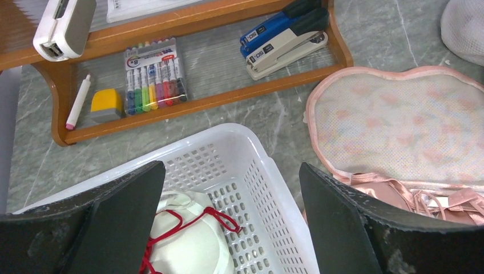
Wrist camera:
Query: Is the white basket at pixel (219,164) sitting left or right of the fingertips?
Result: left
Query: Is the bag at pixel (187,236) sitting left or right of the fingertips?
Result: left
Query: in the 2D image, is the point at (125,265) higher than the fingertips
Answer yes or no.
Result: no
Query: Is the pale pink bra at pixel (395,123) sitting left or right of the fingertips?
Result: right
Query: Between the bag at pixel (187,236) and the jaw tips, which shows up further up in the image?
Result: the jaw tips
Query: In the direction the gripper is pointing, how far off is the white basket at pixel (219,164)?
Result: about 10.5 cm
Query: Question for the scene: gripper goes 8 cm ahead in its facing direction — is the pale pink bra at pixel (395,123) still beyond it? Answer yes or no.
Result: yes
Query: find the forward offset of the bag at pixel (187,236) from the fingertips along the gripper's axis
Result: about 2.1 cm
